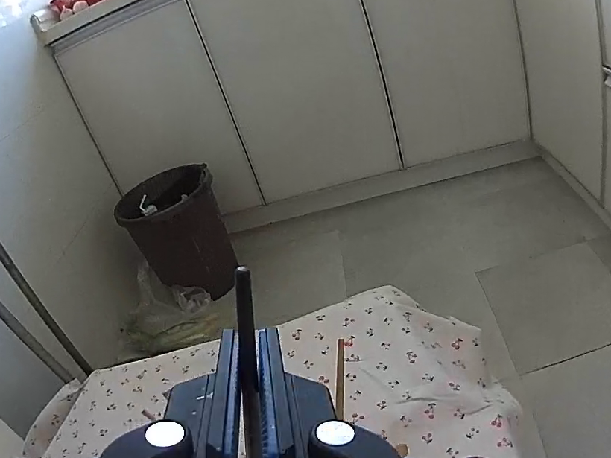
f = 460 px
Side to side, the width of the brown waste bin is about 21 cm.
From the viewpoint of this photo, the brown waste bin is 106 cm away.
